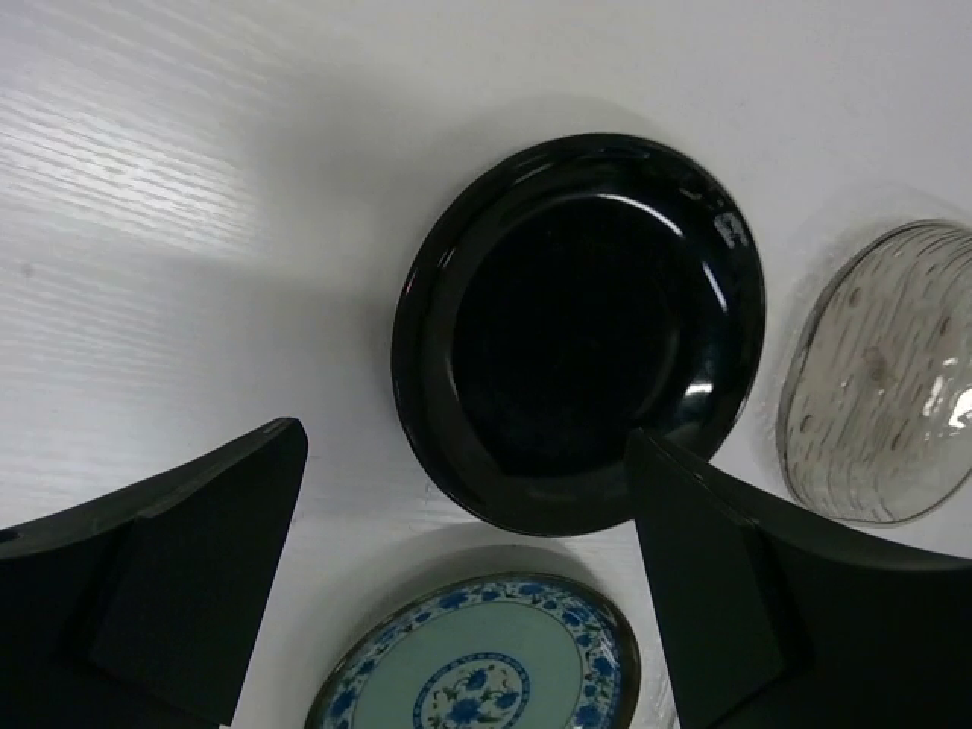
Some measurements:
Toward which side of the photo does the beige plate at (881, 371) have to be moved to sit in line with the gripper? left
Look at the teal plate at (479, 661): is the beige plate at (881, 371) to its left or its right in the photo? right
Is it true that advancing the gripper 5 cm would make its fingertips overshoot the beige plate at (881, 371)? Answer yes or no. No
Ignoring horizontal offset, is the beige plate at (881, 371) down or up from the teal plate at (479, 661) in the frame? up
